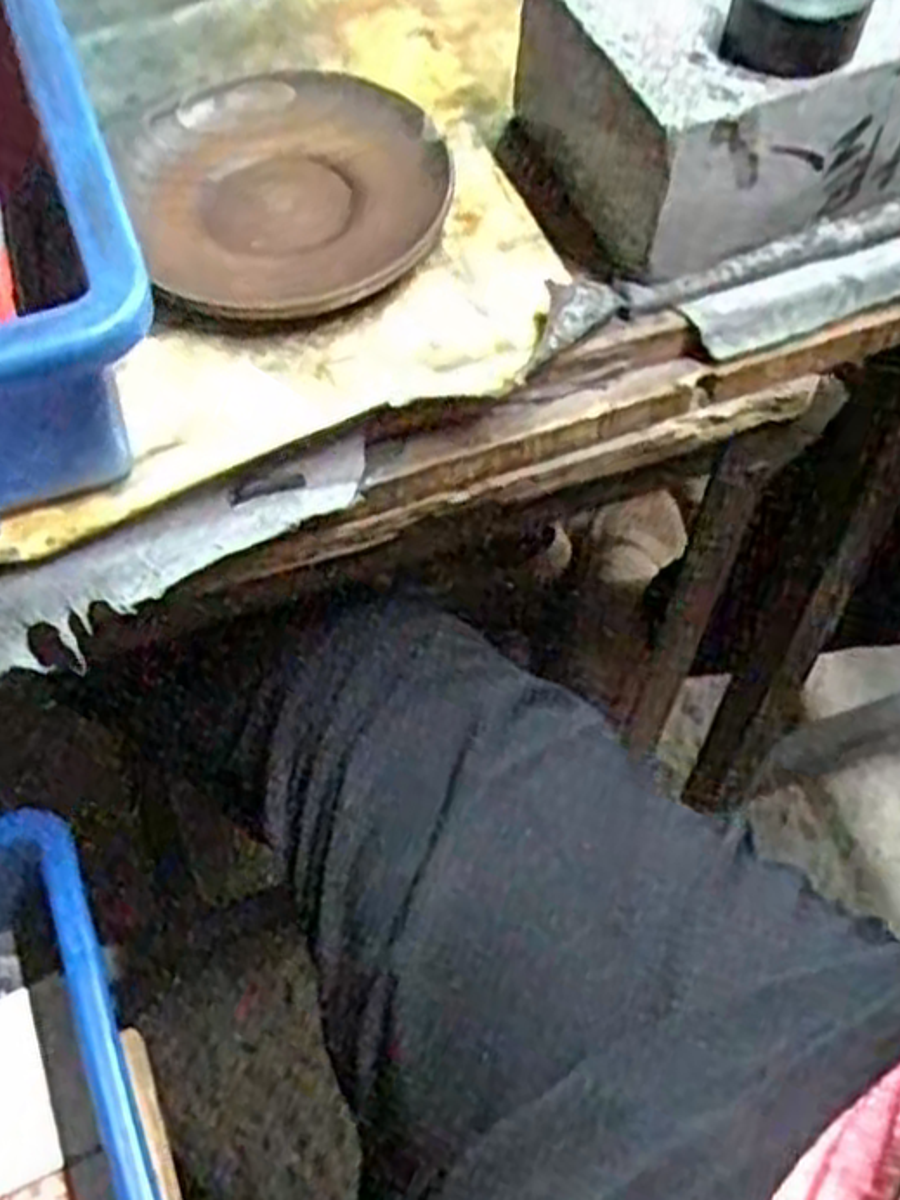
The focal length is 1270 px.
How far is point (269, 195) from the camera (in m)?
0.420
